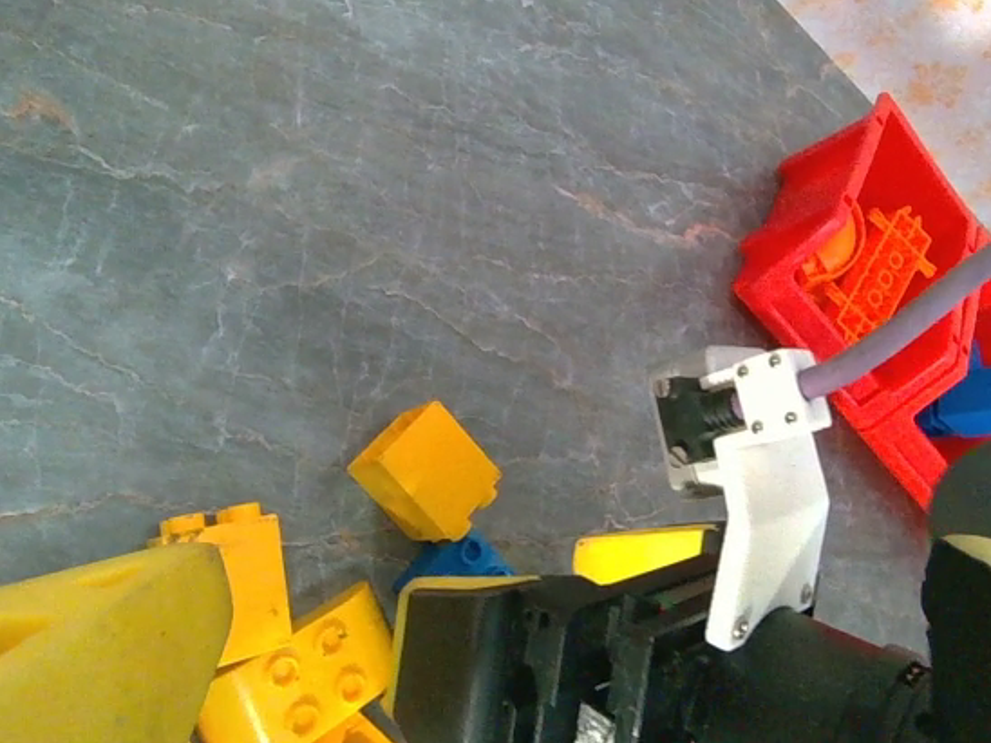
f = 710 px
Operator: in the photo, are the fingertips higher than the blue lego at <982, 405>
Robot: No.
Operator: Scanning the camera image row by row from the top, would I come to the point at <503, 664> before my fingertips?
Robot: No.
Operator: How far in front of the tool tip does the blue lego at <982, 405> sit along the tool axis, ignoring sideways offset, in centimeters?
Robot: I'd say 30.4 cm.
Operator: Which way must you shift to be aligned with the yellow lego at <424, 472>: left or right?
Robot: Hmm, left.
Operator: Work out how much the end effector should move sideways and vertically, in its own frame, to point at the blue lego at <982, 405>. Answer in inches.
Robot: It's 10.1 in to the right and 6.7 in down in the gripper's frame.
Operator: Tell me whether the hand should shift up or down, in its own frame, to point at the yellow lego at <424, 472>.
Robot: It's down in the gripper's frame.
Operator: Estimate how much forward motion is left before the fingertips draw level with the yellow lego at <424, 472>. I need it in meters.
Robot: 0.129 m from the fingertips.
